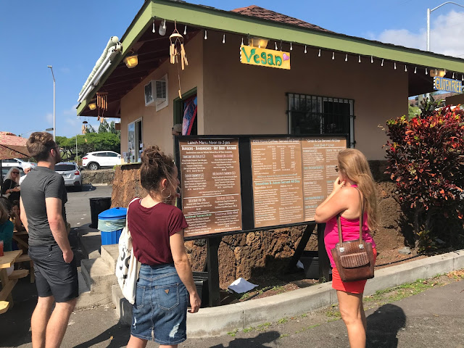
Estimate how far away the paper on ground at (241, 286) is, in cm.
446.9
